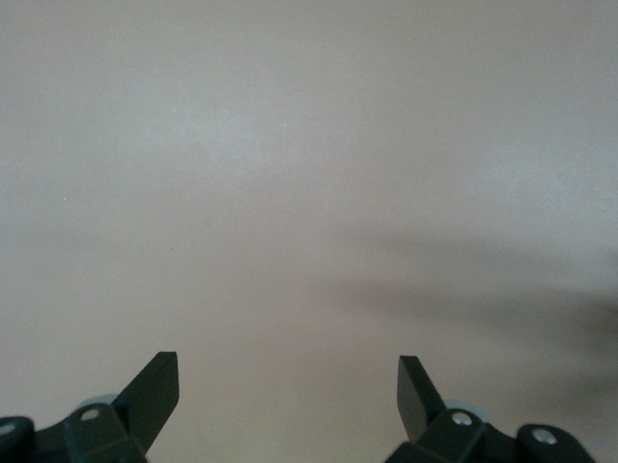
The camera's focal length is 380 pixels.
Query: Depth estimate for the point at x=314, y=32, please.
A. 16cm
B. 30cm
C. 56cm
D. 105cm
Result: C.
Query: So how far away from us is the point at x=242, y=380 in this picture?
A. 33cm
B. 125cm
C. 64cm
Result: C.
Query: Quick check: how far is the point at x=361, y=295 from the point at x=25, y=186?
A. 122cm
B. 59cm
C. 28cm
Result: B.
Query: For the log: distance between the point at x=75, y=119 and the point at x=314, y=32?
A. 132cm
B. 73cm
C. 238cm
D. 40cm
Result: D.
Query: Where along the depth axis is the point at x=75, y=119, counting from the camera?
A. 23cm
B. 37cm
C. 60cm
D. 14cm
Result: C.
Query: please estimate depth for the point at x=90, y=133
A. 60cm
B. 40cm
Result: A.
